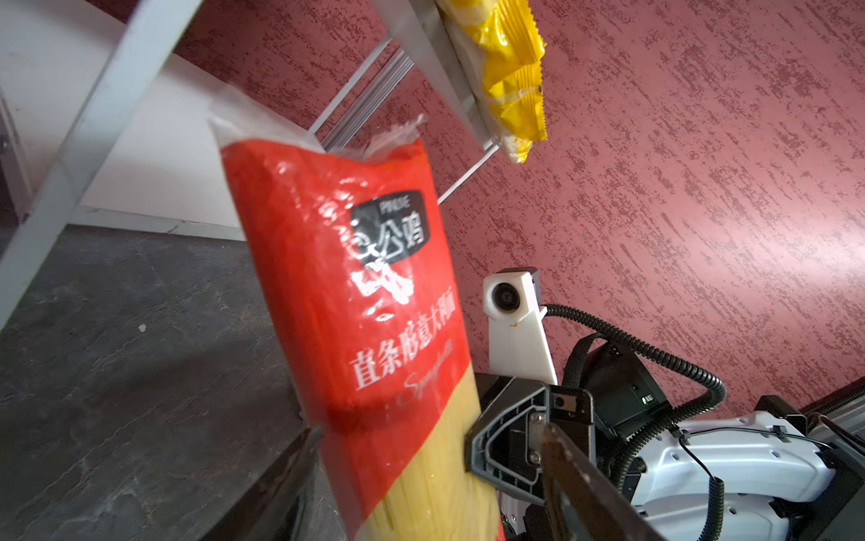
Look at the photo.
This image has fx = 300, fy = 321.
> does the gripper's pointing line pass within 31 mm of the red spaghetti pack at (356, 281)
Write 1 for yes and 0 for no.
0
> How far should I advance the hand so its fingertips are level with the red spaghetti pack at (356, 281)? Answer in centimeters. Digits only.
2
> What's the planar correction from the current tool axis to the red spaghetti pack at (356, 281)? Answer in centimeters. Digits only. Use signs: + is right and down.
[-2, -4]
